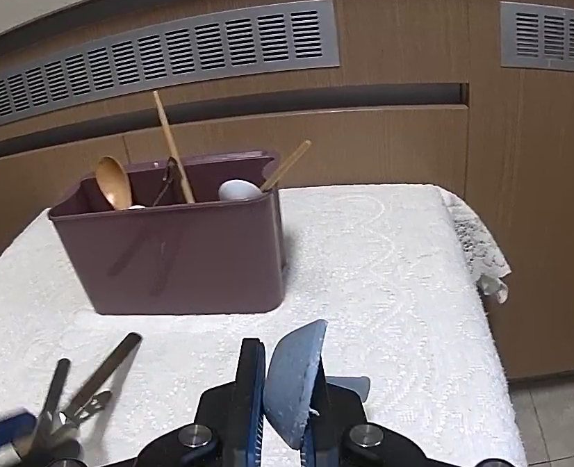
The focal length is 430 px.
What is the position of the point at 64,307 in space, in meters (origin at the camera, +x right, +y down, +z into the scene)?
(-0.220, 0.073, 0.378)

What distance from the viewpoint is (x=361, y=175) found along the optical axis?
52.8 cm

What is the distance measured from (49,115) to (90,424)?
1.480ft

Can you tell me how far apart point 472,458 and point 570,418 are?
72.7cm

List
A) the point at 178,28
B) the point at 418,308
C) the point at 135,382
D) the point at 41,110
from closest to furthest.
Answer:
the point at 135,382 < the point at 418,308 < the point at 178,28 < the point at 41,110

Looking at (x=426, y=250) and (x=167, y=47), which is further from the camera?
(x=167, y=47)

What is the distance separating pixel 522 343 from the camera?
65.5cm

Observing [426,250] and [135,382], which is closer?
[135,382]

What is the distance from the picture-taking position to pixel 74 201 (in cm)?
34.9

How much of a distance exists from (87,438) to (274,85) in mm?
410

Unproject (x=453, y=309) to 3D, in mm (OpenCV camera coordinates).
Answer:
(133, 60, 320)

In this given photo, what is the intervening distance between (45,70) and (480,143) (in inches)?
22.89

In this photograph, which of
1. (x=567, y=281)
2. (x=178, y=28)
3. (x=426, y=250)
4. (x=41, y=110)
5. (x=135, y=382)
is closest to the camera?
(x=135, y=382)

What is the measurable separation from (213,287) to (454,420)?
0.205m

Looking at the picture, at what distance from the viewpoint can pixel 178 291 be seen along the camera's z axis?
1.114ft

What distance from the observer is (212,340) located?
326mm

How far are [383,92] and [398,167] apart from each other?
9.6 centimetres

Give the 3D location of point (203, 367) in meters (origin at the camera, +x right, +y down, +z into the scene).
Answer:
(-0.062, 0.099, 0.302)

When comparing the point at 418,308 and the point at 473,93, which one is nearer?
the point at 418,308

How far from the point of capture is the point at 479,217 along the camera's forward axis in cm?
53.8

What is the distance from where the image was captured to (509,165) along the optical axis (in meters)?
0.492

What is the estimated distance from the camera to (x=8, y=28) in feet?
1.427

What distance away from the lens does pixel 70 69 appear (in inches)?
19.23
